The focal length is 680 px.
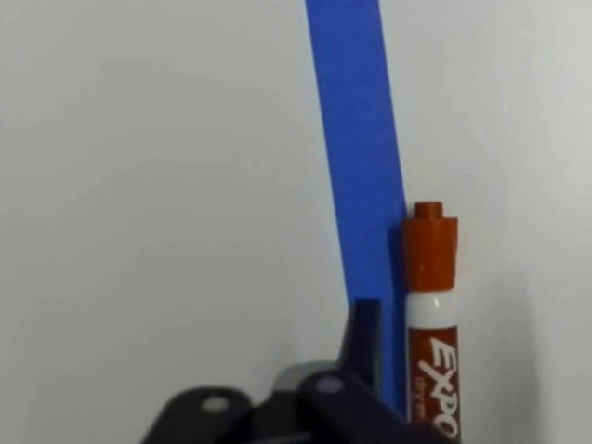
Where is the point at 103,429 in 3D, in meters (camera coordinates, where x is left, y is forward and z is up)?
(0.063, 0.236, -0.069)

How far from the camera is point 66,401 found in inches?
9.33

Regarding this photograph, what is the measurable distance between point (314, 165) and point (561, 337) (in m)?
0.101

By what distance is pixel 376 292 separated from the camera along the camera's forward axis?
224mm

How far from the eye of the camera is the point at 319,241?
0.740 ft

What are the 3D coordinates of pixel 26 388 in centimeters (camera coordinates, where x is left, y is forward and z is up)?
(8.7, 23.8, -5.5)

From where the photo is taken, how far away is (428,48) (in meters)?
0.220

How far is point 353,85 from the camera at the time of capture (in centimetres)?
22.3

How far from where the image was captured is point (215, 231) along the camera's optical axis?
0.753 feet

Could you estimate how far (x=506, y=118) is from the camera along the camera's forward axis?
0.715 ft

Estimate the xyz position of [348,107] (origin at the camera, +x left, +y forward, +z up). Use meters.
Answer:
(-0.018, 0.223, 0.037)

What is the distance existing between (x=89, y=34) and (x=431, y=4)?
0.109 m

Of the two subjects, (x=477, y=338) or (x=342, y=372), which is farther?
(x=477, y=338)

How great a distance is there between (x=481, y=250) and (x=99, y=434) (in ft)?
0.462

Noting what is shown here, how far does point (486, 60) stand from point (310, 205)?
0.244ft

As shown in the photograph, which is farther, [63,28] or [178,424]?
[63,28]

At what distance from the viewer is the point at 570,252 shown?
0.217m

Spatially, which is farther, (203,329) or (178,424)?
(203,329)

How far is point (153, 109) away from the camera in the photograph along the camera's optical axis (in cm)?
23.0

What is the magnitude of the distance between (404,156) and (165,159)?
77 millimetres

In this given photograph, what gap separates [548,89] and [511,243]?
2.05 inches
